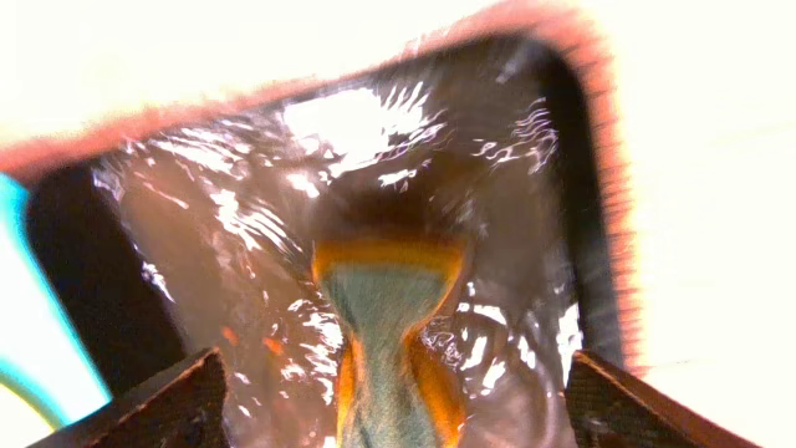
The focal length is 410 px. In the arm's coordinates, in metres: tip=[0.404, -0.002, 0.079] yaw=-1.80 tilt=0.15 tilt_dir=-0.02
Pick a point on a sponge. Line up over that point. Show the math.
Sponge: at (387, 299)
Where the gripper would land: (399, 286)
Error right in the image ≈ -0.004 m
Error up in the image ≈ -0.005 m
Image right, in the arm's axes = (cos(yaw), sin(yaw)) = (cos(-1.80), sin(-1.80)) = (-0.227, -0.974)
Image up, in the arm's axes = (-sin(yaw), cos(yaw)) = (0.974, -0.227)
Move = error right × image right + error up × image up = -0.004 × (-0.227, -0.974) + (-0.005) × (0.974, -0.227) = (-0.004, 0.005) m
Goal = tip + move = (0.404, -0.002) + (-0.004, 0.005) = (0.400, 0.003) m
Length of the move = √((-0.004)² + 0.005²) = 0.006 m
Lined up to begin with (within 0.02 m)? 0.006 < 0.02, so yes
